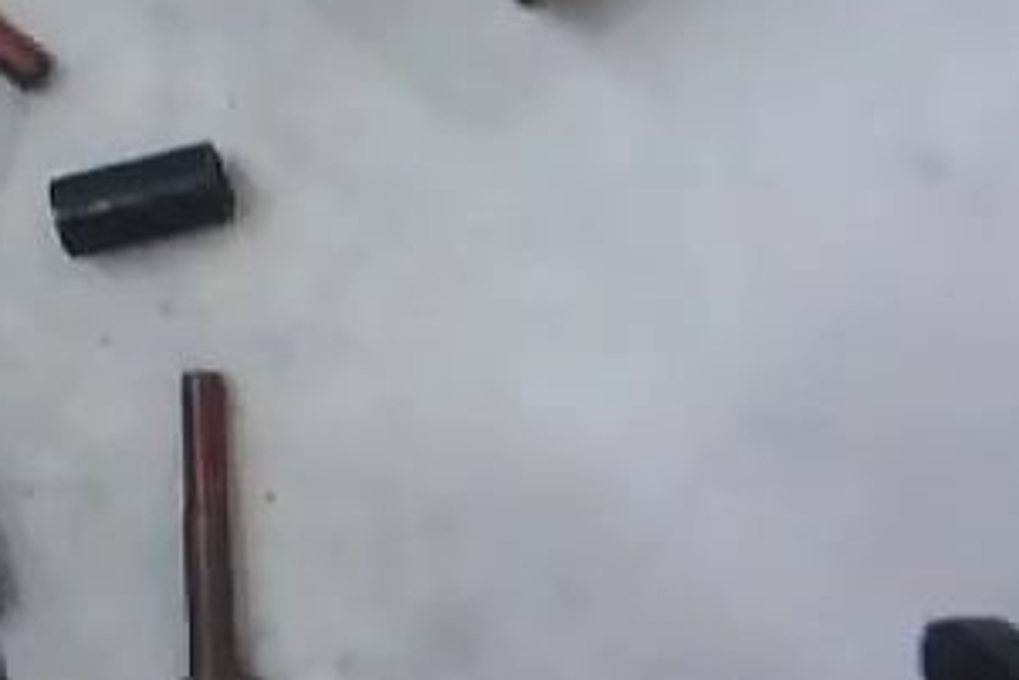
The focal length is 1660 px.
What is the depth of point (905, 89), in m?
0.352
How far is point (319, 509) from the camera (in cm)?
34.6
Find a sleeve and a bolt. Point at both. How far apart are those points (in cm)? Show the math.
Sleeve: pixel (140, 194), depth ≈ 33.2 cm
Bolt: pixel (211, 549), depth ≈ 33.6 cm
Gap across the image ≈ 7.3 cm
Depth gap = 33.6 - 33.2 = 0.4 cm
Distance = √(gap across the image² + depth gap²) = √(7.3² + 0.4²) = 7.3 cm
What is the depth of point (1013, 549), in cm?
35.0
